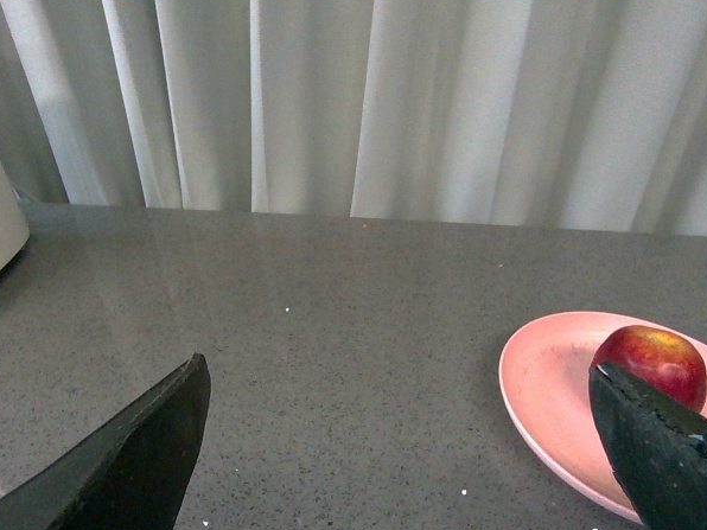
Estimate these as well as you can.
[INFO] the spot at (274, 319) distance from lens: 51.3 centimetres.
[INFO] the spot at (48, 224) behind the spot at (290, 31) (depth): 12.7 centimetres.
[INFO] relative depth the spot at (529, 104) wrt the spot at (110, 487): 55.4 centimetres.
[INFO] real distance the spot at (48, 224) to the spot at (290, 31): 47.1 centimetres.
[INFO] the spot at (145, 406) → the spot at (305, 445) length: 31.3 centimetres.
